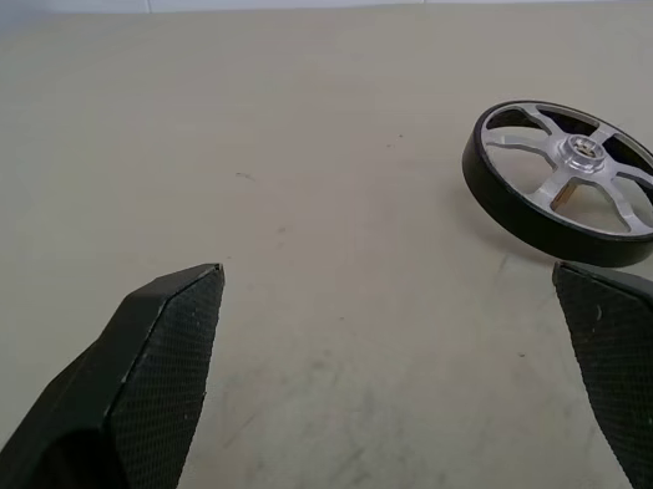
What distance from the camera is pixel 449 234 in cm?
20.9

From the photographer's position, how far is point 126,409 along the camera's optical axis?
0.202 feet

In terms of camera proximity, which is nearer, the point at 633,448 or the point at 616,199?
the point at 633,448

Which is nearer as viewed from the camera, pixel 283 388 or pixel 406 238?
pixel 283 388

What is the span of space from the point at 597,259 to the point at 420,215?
0.242 ft

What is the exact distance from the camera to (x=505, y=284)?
18.3cm

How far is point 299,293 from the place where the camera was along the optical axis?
18.3 cm

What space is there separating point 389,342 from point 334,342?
18 millimetres

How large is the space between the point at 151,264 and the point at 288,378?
0.082 meters

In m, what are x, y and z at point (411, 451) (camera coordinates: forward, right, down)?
(0.131, 0.023, 0.055)

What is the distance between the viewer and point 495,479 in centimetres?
12.2

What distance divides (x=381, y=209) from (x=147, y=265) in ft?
0.341

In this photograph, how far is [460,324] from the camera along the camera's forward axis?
0.167 metres

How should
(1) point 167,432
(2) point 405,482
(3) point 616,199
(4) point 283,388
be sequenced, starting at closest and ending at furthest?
(1) point 167,432 → (2) point 405,482 → (4) point 283,388 → (3) point 616,199

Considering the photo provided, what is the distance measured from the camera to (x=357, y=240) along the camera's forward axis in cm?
20.7

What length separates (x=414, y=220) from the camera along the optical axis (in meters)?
0.218

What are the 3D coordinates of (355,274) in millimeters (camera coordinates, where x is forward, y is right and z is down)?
(190, 11, 12)

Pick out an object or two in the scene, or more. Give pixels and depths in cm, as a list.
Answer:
- rotor (573, 182): 19.5 cm
